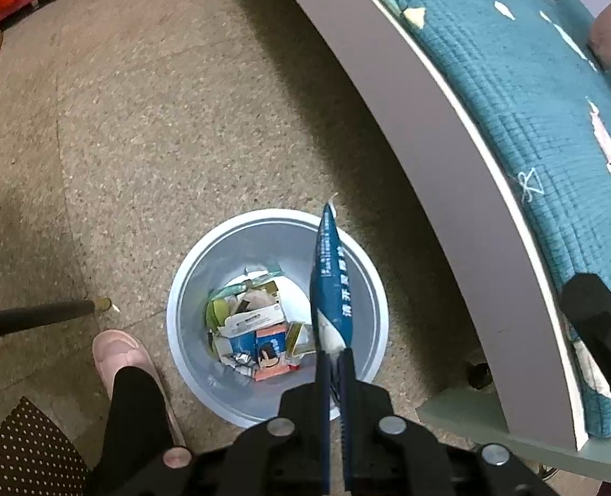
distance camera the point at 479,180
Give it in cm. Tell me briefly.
About 30.1 cm from the camera.

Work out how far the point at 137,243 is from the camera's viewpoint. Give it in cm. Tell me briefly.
Close to 57.9 cm.

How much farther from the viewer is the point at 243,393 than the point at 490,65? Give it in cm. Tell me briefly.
It's 15.1 cm farther away.

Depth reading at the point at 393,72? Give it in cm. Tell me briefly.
About 35.4 cm from the camera.

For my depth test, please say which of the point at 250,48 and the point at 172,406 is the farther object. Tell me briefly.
The point at 250,48 is further.

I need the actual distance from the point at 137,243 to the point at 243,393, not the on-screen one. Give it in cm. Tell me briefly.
It comes to 35.0 cm.

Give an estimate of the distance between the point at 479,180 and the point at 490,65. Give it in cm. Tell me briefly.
About 14.0 cm, straight-line.

